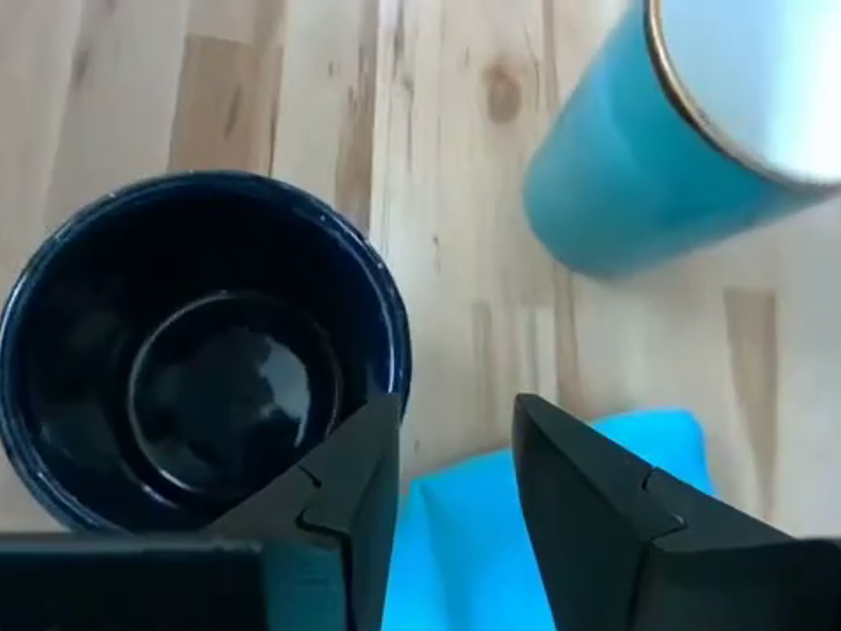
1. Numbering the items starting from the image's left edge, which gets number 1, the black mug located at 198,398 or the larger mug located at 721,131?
The black mug.
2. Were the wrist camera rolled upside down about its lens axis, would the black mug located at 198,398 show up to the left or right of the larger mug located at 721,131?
Right.
